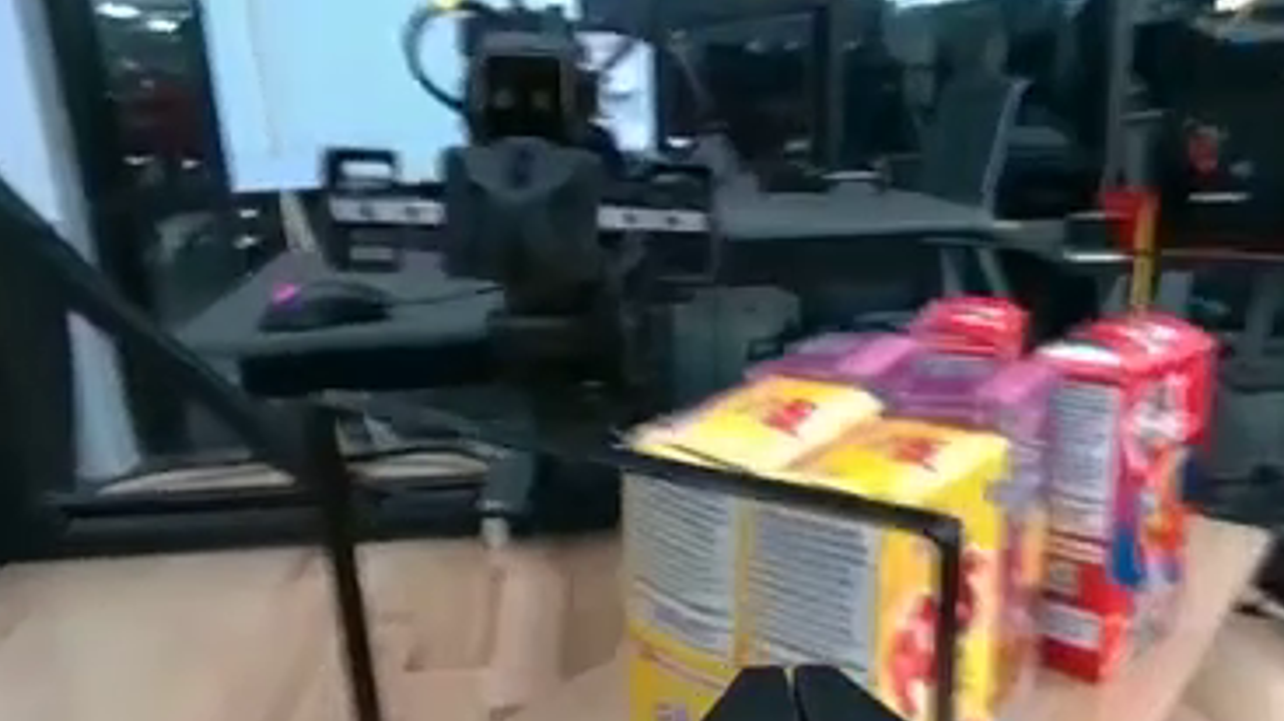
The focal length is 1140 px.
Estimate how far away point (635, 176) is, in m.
0.545
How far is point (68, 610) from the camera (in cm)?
62.5
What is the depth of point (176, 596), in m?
0.641
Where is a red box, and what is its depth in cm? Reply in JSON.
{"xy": [1135, 369], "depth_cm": 38.8}
